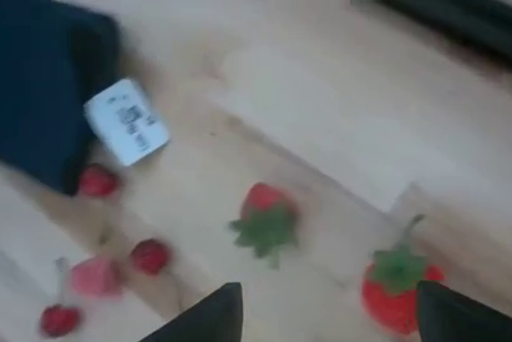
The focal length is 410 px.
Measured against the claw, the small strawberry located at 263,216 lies left.
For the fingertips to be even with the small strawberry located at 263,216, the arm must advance 9.9 centimetres.
